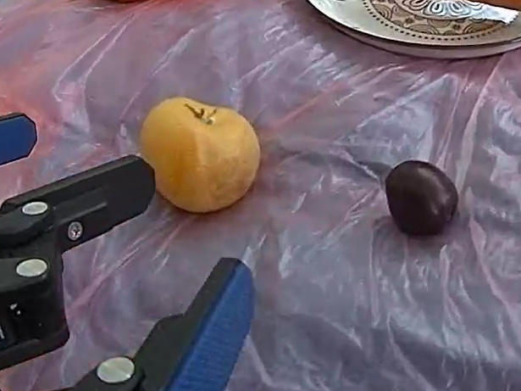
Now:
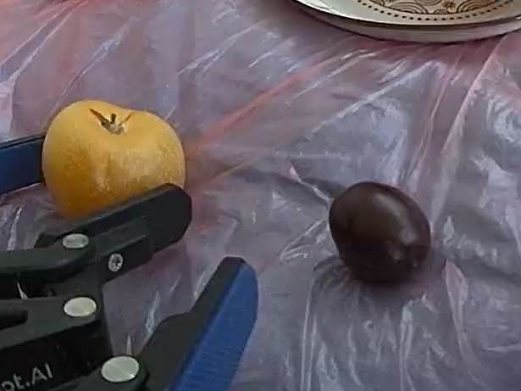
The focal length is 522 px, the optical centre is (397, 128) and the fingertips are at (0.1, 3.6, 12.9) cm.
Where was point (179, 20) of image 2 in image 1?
[234, 34]
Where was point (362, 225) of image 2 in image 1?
[411, 187]
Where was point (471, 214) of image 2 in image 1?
[485, 185]
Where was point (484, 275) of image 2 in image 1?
[497, 227]
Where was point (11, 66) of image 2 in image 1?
[81, 67]
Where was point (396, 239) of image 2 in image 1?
[435, 199]
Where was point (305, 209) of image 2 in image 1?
[359, 183]
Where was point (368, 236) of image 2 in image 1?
[416, 195]
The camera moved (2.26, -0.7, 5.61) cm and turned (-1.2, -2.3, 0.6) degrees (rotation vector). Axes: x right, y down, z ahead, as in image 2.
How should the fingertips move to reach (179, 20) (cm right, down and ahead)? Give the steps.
Match in image 1: (234, 34)
Lens distortion: too large to triangulate
Estimated depth ≈ 23.2 cm
Right of the camera ≈ -10.5 cm
Down from the camera ≈ -5.2 cm
From the fingertips = (right, down, depth) - fingertips = (-10.5, -5.2, 23.2) - (0.1, 3.6, 12.9) = (-10.6, -8.8, 10.3) cm
If I closed now, would that point be between the fingertips? no
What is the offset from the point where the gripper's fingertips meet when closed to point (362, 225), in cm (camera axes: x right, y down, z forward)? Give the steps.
Match in image 1: (411, 187)
Lens distortion: small
Corrected for the turn = (411, 187) rotated by (1.2, 2.3, -0.6) degrees = (433, 176)
Disparity in x = 433 - 362 = 71 px
Pixels from centre = 433 - 397 = 36 px
Depth = (focal length × move right - pixels from centre × move ahead) / disparity = (522 × 2.26 - 36 × 5.61) / 71 = (1179.72 - 201.96) / 71 = 977.76 / 71 = 13.8 cm
Right of the camera = (x - centre x) × depth / focal length = (362 - 397) × 13.8 / 522 = -0.9 cm
Down from the camera = (y - centre y) × depth / focal length = (225 - 128) × 13.8 / 522 = 2.6 cm
From the fingertips = (right, down, depth) - fingertips = (-0.9, 2.6, 13.8) - (0.1, 3.6, 12.9) = (-1.0, -1.0, 0.9) cm
If I closed now, would that point be between the fingertips? maybe
